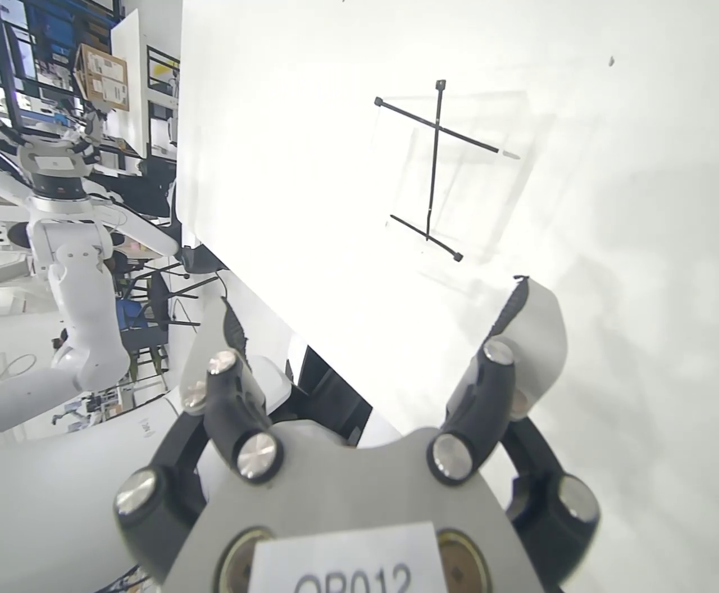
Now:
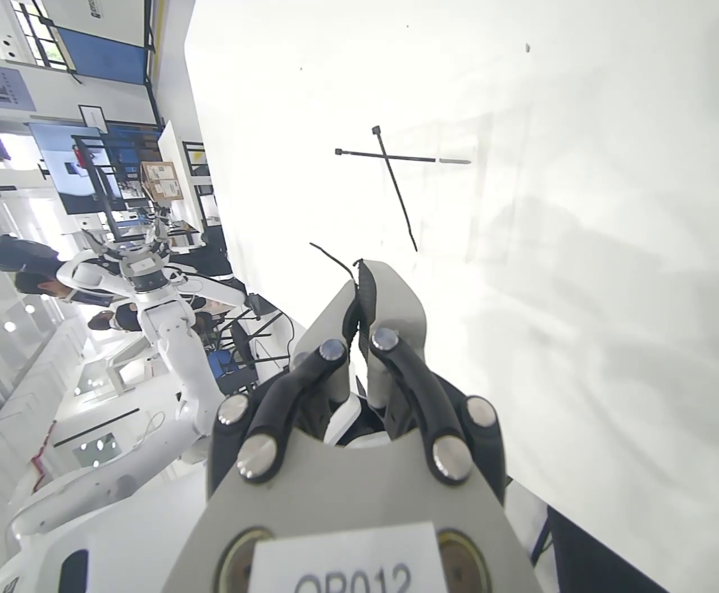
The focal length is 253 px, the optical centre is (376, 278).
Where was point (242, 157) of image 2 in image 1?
[231, 81]
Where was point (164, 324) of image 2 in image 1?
[67, 247]
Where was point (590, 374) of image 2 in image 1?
[572, 391]
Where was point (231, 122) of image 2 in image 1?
[229, 35]
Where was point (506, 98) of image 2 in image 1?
[575, 105]
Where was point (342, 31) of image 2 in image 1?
out of view
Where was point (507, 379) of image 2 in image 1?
hidden
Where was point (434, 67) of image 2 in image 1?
[506, 50]
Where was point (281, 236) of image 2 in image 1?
[257, 186]
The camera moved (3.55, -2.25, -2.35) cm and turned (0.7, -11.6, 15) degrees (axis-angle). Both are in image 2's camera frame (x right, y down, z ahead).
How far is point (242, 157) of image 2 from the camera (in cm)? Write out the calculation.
Same point in image 1: (231, 81)
Lens distortion: small
Corrected for the turn = (231, 81) rotated by (-0.7, 11.6, -15) degrees = (254, 139)
Disparity in y = 139 - 157 = -18 px
Pixels from centre = 139 - 278 = -139 px
Depth = (focal length * move down - pixels from centre * move ahead) / disparity = (253 * (-2.25) - (-139) * (-2.35)) / (-18) = (-569.25 - 326.65) / (-18) = -895.9 / (-18) = 49.8 cm
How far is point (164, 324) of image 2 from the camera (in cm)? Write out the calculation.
Same point in image 1: (67, 247)
Lens distortion: small
Corrected for the turn = (67, 247) rotated by (-0.7, 11.6, -15) degrees = (172, 316)
Disparity in x = 172 - 164 = 8 px, too small to triangulate
Depth by eye ~ 60.9 cm
